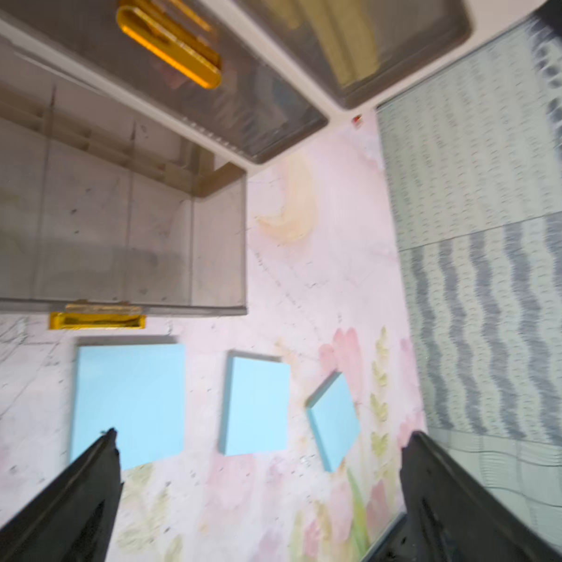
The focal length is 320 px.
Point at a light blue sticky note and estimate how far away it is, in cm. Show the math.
Pixel: (129, 381)
Endpoints: (74, 406), (184, 406)
Apparent size = 184 − 74 = 110 px
True size ≈ 7.6 cm
Depth = focal length × true size ÷ apparent size = 320 × 7.6 ÷ 110 = 22.1 cm
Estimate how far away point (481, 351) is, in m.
0.597
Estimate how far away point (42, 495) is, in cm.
7.2
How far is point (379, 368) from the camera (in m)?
0.499
